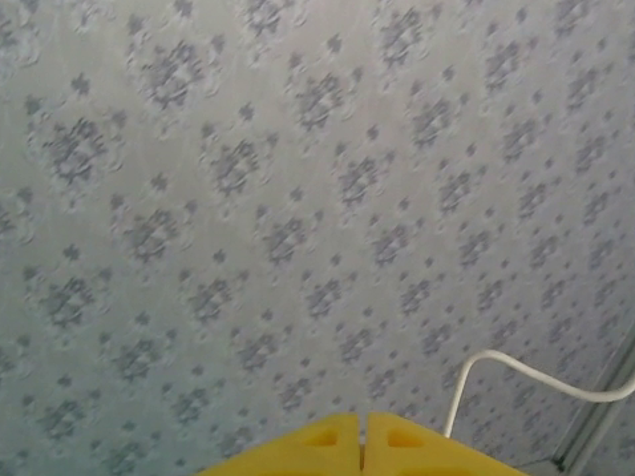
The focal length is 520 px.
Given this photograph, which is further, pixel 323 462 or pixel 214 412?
pixel 214 412

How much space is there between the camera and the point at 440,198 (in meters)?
0.53

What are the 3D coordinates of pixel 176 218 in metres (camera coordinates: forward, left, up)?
(0.434, 0.115, 0.016)

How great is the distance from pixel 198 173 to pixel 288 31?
130 millimetres

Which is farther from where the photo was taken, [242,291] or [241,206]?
[242,291]

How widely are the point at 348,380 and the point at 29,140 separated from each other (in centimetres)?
41.2

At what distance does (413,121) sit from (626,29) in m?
0.26

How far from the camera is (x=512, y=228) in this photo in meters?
0.59

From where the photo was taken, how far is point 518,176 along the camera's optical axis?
21.88 inches

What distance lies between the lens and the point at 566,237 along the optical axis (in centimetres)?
64.0

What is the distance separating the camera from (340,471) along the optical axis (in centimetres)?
6.9

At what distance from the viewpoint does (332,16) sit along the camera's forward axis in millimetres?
401

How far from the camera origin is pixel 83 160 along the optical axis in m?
0.39

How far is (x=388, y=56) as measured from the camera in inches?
17.05

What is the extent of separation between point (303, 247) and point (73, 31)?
9.88 inches

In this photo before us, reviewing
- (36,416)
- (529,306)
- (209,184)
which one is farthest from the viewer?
(529,306)

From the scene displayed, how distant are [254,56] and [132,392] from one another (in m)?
0.33

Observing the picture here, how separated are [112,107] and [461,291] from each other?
424mm

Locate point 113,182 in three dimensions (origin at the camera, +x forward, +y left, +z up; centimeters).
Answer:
(40.1, 15.2, 4.1)

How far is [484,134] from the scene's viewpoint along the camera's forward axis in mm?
511

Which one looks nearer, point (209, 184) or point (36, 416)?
point (209, 184)

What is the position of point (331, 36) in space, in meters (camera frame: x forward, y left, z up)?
(0.408, -0.011, 0.156)

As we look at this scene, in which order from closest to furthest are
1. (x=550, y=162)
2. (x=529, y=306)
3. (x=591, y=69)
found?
(x=591, y=69), (x=550, y=162), (x=529, y=306)
